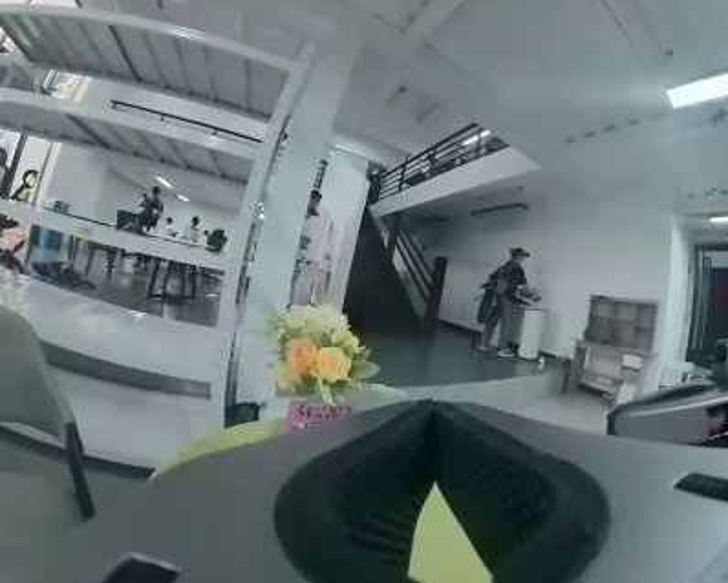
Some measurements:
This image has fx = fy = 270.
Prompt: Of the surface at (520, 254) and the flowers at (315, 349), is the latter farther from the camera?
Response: no

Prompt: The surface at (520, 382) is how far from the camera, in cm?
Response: 259.9

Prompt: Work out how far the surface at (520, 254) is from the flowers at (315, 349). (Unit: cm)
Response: 427.8

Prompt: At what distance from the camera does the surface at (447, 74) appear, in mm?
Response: 1790

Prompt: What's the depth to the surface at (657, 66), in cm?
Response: 83.1

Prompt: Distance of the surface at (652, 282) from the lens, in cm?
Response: 210.6

